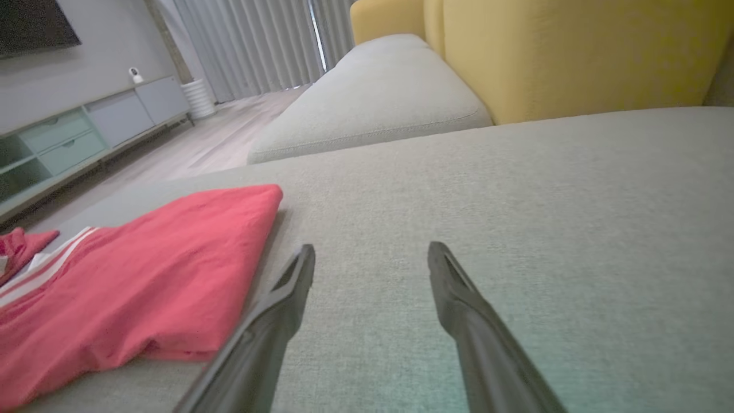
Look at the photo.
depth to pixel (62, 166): 1.69 m
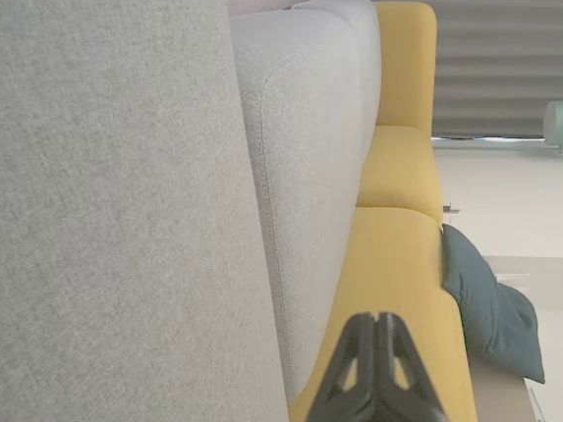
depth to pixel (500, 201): 2.49 m
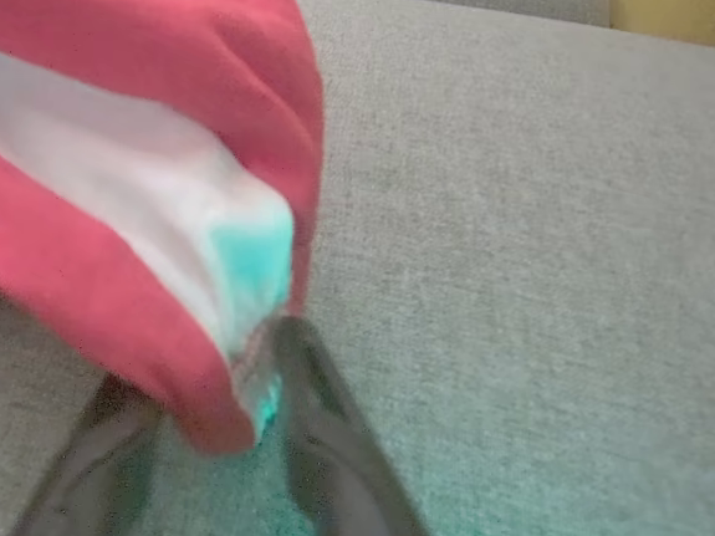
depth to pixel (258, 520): 0.10 m
